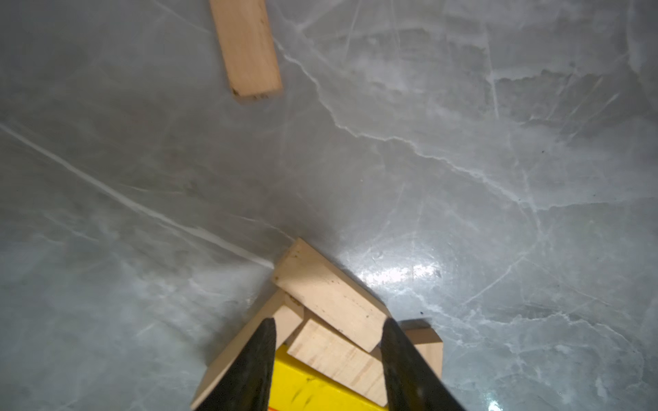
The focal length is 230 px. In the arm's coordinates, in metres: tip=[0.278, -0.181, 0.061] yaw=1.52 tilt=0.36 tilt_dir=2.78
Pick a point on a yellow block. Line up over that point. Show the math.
Yellow block: at (306, 388)
Spot straight below the gripper: (320, 287)
Offset right in the image ~ -0.010 m
Offset up in the image ~ -0.063 m
Image right, in the arm's axes = (cos(yaw), sin(yaw)) = (cos(1.52), sin(1.52)) = (0.051, 0.999)
Image up, in the arm's axes = (-sin(yaw), cos(yaw)) = (-0.999, 0.051)
Move = offset right * image right + offset up * image up = -0.010 * (0.051, 0.999) + (-0.063) * (-0.999, 0.051) = (0.062, -0.013) m
Target = tip + move = (0.278, -0.181) + (0.062, -0.013) = (0.340, -0.194) m
Length of the move = sqrt(0.062**2 + (-0.013)**2) = 0.063 m
Already lined up (within 0.02 m)? 0.063 >= 0.02, so no
